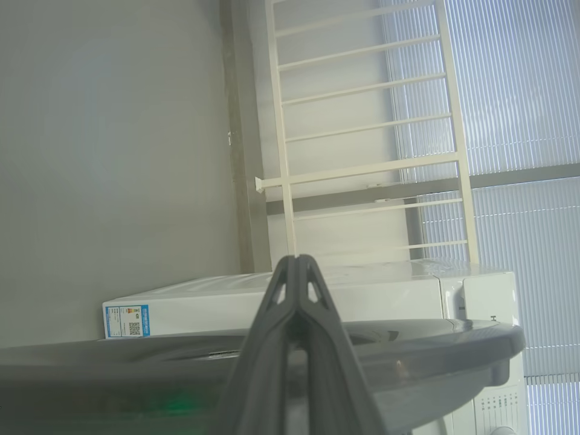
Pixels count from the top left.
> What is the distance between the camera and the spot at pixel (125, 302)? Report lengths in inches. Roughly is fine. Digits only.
25
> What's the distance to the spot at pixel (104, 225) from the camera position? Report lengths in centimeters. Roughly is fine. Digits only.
65
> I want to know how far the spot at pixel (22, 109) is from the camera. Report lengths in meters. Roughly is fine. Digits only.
0.51
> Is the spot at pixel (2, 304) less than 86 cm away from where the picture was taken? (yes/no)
Yes
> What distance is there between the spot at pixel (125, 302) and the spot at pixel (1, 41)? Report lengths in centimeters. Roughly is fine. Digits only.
51
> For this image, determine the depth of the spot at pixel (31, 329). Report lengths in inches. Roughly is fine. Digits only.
19
